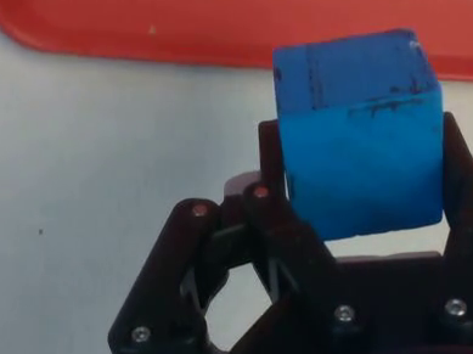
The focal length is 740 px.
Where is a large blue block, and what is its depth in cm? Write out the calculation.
Position in the image: (359, 130)
Edge pixels: (282, 146), (443, 124)
Span in the image = √((443 - 282)² + (146 - 124)²) = 162 px
True span ≈ 4.2 cm
Depth = focal length · true span / span in the image = 740 · 4.2 / 162 = 19.2 cm
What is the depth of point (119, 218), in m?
0.40
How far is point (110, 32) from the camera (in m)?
0.35
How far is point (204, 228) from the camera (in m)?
0.18
